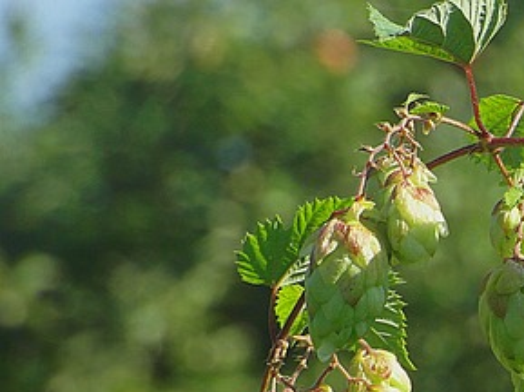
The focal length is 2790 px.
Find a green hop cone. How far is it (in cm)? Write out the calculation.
Location: (345, 280)
Opposite edges: (334, 352), (358, 200)
Size in pixels = sqrt((358 - 334)^2 + (352 - 200)^2) = 154 px
Physical size ≈ 4.0 cm
Distance = focal length * physical size / size in pixels = 2790 * 4.0 / 154 = 72.5 cm
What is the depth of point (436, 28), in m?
0.783
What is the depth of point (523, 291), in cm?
72.9
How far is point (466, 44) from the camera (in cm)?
79.0
